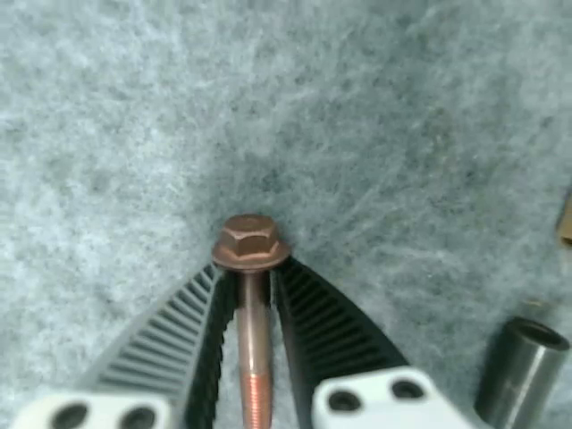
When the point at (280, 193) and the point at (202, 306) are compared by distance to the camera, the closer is the point at (202, 306).
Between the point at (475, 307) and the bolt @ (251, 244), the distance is 7.7 centimetres.
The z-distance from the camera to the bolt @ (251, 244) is 11.1 centimetres.
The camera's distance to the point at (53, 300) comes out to 12.9 centimetres.
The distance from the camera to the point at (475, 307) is 13.2 centimetres.
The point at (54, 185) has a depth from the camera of 12.0 centimetres.
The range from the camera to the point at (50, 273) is 12.7 centimetres.
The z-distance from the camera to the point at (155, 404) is 7.0 centimetres.
